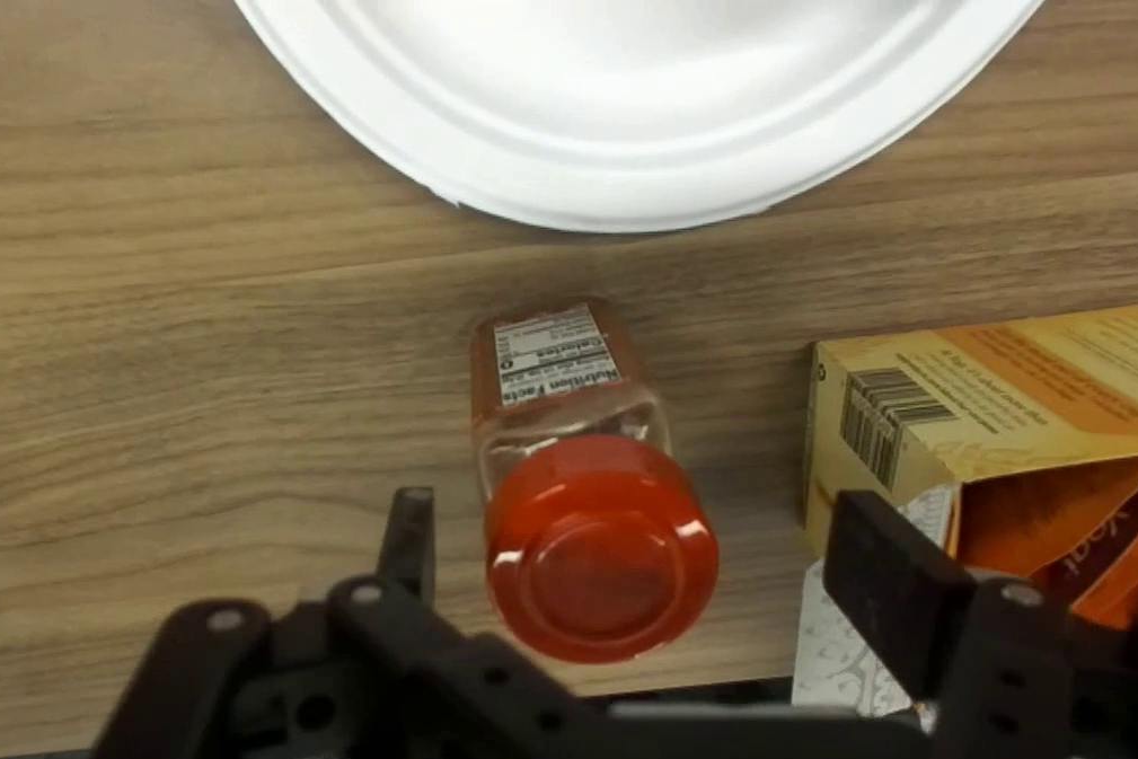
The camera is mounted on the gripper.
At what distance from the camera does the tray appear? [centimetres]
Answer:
The depth of the tray is 21.0 centimetres.
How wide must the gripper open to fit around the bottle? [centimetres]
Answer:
To fit around the bottle, the fingers should spread 3.6 centimetres.
